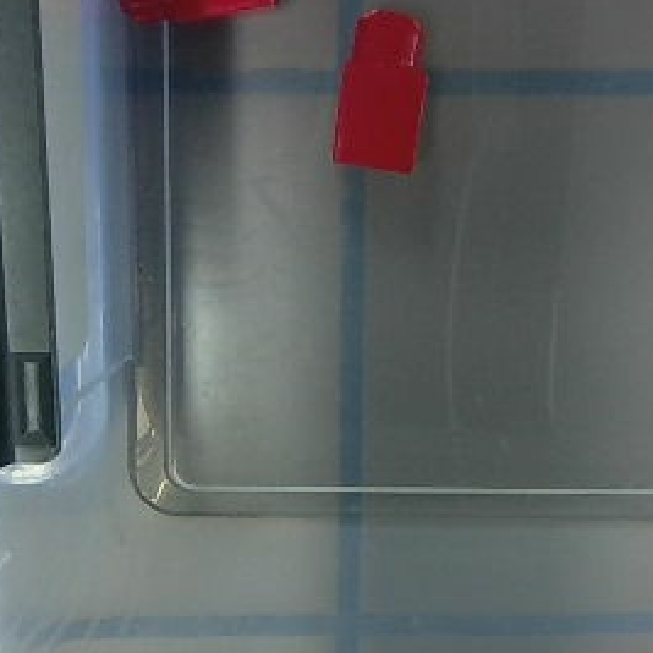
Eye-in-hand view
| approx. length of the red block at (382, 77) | 5.8 centimetres |
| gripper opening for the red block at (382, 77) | 3.1 centimetres |
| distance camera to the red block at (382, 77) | 41.6 centimetres |
